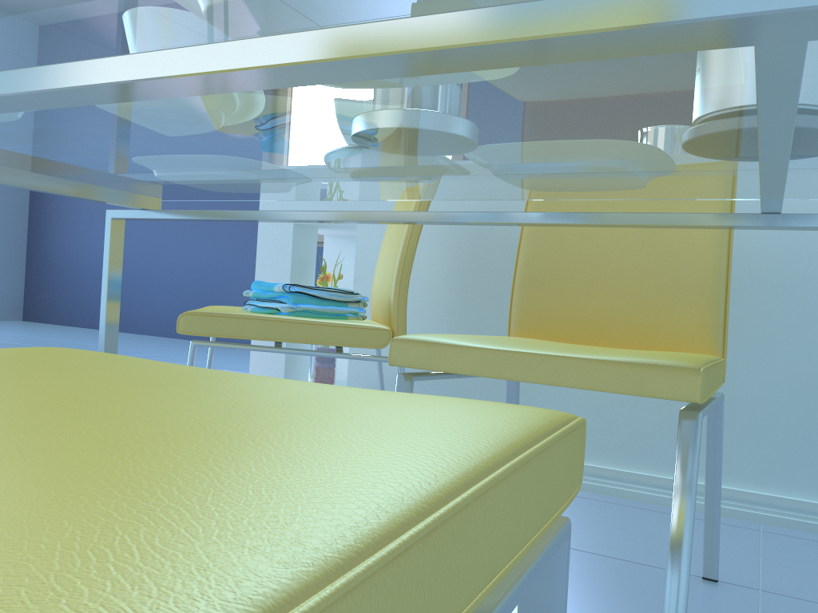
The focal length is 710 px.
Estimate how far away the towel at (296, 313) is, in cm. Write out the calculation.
Edges: (241, 309), (364, 319)
Physical size ≈ 25.6 cm
Size in the image = √((364 − 241)² + (319 − 309)²) = 123 px
Distance = focal length × physical size / size in the image = 710 × 25.6 / 123 = 147.8 cm
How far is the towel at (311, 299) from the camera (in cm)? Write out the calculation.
Edges: (243, 294), (366, 303)
Physical size ≈ 25.6 cm
Size in the image = √((366 − 243)² + (303 − 294)²) = 123 px
Distance = focal length × physical size / size in the image = 710 × 25.6 / 123 = 147.8 cm
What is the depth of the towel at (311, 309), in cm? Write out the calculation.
Edges: (244, 305), (364, 315)
Physical size ≈ 25.0 cm
Size in the image = √((364 − 244)² + (315 − 305)²) = 120 px
Distance = focal length × physical size / size in the image = 710 × 25.0 / 120 = 147.9 cm
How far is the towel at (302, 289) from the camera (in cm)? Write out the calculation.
Edges: (251, 283), (367, 298)
Physical size ≈ 24.2 cm
Size in the image = √((367 − 251)² + (298 − 283)²) = 117 px
Distance = focal length × physical size / size in the image = 710 × 24.2 / 117 = 146.9 cm
